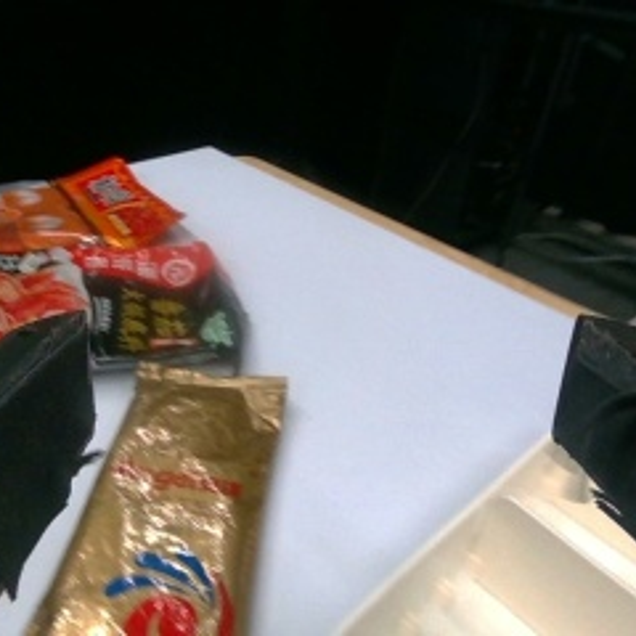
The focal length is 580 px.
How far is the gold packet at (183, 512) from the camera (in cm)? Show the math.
Physical span ≈ 8.2 cm
Edges: (93, 494), (257, 527)
Apparent span = sqrt((257 - 93)^2 + (527 - 494)^2) = 167 px
Distance from the camera = focal length * physical span / apparent span = 580 * 8.2 / 167 = 28.5 cm
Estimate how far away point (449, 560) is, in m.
0.251
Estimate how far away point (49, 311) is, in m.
0.396
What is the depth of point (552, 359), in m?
0.433
